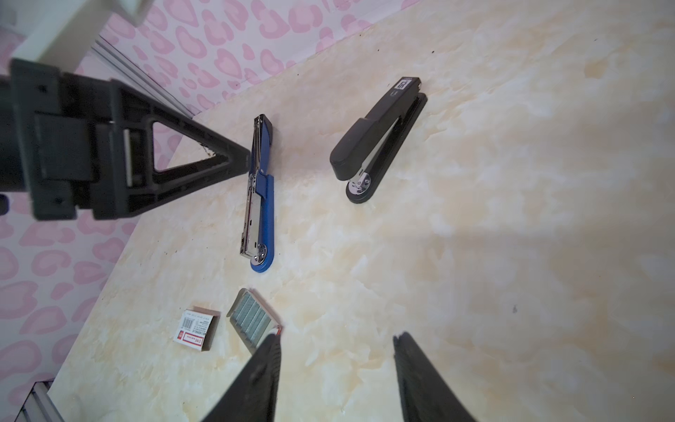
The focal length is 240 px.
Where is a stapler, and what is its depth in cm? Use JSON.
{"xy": [364, 153], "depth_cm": 24.6}
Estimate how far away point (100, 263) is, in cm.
62.0
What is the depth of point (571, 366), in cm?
14.6
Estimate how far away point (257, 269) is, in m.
0.31
